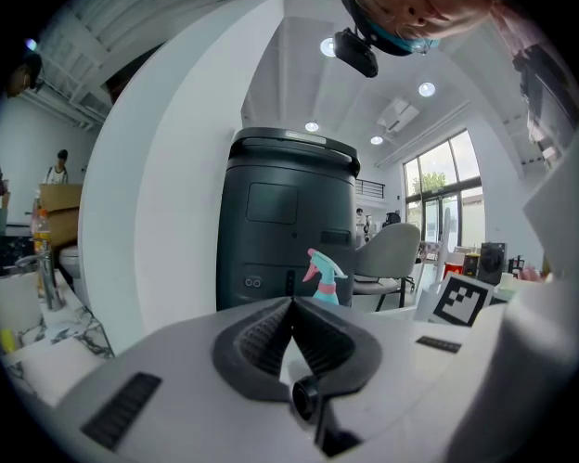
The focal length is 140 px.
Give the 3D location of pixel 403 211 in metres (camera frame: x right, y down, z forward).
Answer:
(4.847, -0.863, 4.957)

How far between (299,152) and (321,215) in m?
0.224

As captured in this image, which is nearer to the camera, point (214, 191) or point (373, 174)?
point (214, 191)

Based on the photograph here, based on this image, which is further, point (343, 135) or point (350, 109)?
point (343, 135)

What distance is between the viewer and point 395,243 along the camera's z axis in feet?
1.791

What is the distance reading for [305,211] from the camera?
42.6 centimetres

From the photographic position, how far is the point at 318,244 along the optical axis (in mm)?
433

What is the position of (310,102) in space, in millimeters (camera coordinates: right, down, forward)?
(708, -4421, 3726)

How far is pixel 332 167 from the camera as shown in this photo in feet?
1.482

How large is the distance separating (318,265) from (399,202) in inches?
268.55

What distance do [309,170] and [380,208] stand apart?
678.8 cm

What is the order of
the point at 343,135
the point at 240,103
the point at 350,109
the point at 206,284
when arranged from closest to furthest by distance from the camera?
the point at 206,284, the point at 240,103, the point at 350,109, the point at 343,135

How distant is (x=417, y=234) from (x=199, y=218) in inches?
32.52

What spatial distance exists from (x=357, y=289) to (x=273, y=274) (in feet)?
1.847

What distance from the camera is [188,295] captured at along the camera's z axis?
221 millimetres

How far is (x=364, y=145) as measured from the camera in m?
5.155

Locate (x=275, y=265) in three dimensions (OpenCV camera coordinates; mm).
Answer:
(-43, 102, 407)

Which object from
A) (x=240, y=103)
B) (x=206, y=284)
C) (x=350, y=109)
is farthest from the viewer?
(x=350, y=109)

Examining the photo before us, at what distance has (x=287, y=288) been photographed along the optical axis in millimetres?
412

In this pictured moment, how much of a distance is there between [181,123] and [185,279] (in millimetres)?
258

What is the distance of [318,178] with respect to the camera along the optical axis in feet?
1.439

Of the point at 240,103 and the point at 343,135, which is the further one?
the point at 343,135

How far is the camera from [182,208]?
0.194 metres
